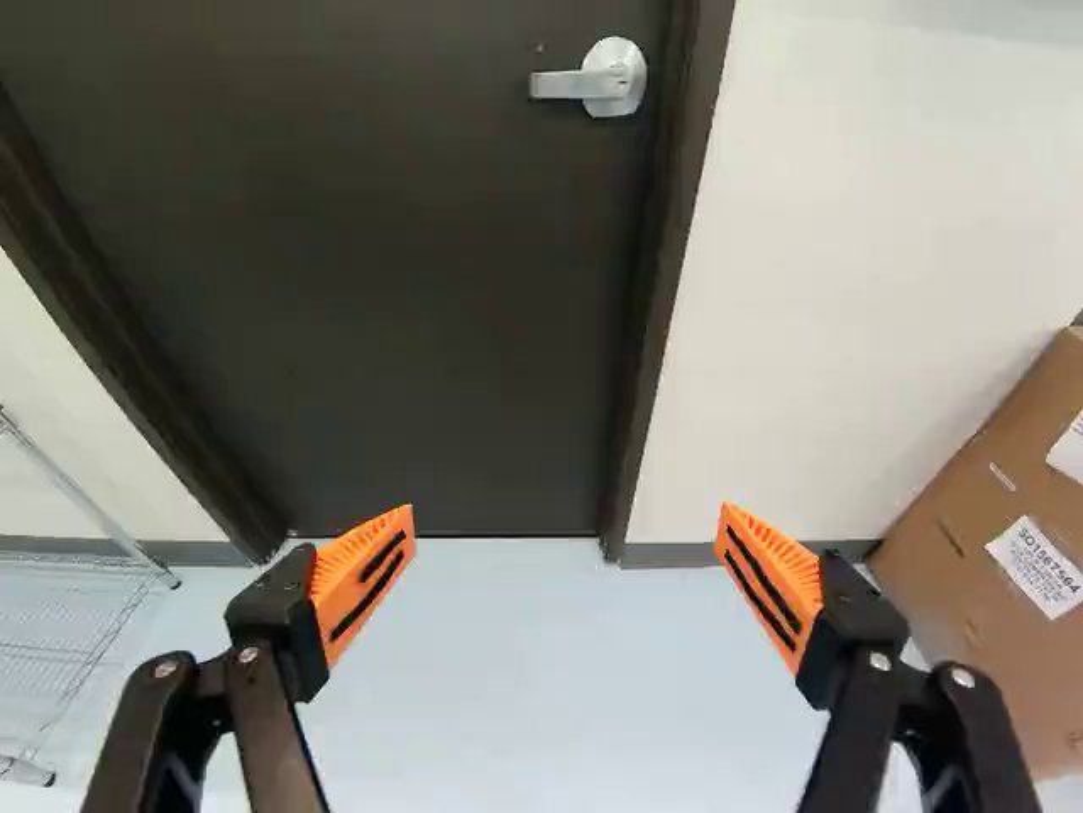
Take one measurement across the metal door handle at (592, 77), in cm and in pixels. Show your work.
Physical size ~ 14.2 cm
Edges: (530, 77), (645, 77)
Size in pixels = 645 - 530 = 115 px
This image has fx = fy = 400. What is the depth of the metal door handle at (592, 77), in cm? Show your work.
Distance from the camera = focal length * physical size / size in pixels = 400 * 14.2 / 115 = 49.4 cm
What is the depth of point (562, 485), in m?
1.002
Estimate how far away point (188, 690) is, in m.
0.098
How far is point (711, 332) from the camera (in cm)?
68.1
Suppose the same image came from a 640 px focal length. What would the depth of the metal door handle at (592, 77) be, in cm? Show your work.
Distance from the camera = focal length * physical size / size in pixels = 640 * 14.2 / 115 = 79.0 cm
